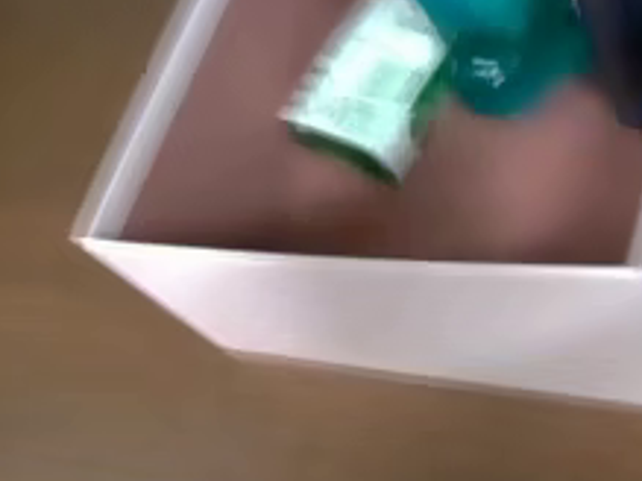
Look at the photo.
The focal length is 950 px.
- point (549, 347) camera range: 10.6 inches
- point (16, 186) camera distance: 21.2 inches
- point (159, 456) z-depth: 15.1 inches
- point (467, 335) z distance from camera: 11.1 inches
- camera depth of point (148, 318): 16.9 inches
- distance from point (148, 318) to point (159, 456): 2.8 inches
